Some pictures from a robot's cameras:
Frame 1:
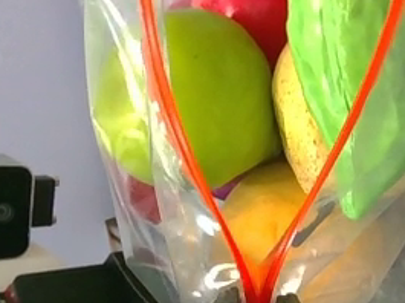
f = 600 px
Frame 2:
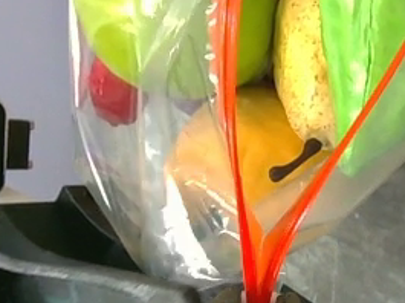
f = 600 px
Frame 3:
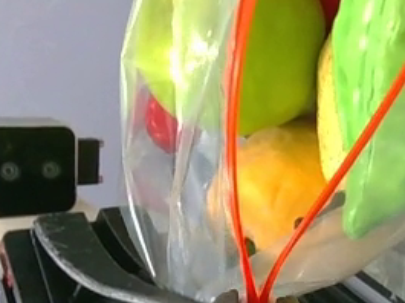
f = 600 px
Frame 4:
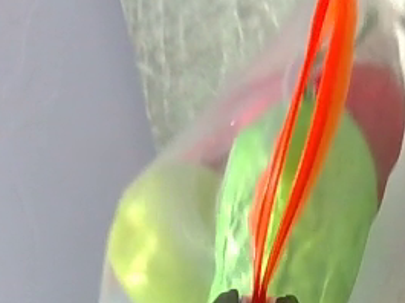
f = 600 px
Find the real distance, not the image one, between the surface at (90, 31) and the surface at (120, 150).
About 0.13 m apart.

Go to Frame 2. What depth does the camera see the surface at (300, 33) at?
Estimated at 0.20 m.

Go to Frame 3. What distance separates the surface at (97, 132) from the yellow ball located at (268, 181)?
I get 0.48 m.

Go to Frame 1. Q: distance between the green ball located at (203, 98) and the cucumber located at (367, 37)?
About 0.06 m apart.

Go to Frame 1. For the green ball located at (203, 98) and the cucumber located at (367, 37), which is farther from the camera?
Farther: the green ball

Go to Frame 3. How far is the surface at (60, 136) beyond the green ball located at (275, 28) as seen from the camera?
Depth difference is 0.08 m.

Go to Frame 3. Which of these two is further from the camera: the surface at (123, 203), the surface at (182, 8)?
The surface at (123, 203) is further away.

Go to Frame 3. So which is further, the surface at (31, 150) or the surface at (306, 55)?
It's the surface at (31, 150).

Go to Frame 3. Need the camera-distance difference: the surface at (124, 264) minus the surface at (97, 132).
Looks like -0.42 m.

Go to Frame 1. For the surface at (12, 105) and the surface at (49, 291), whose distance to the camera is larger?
Farther: the surface at (12, 105)

